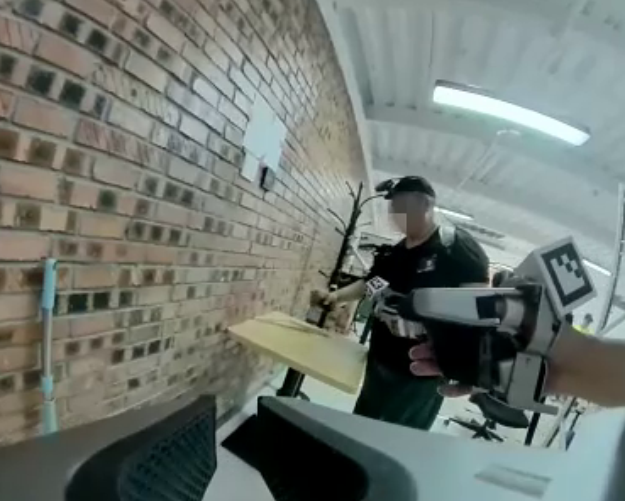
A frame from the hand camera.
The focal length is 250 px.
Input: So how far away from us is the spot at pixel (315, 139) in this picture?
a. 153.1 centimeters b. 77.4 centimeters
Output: a.
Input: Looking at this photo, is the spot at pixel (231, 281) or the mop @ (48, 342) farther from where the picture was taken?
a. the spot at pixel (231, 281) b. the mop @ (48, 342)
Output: a.
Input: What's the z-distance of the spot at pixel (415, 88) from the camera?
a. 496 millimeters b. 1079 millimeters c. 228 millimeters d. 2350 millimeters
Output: d.
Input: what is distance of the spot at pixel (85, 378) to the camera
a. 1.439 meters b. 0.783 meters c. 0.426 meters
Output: c.
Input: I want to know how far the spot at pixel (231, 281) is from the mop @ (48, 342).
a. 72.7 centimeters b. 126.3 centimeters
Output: a.
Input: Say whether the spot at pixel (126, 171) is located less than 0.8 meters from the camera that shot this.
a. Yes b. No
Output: a.
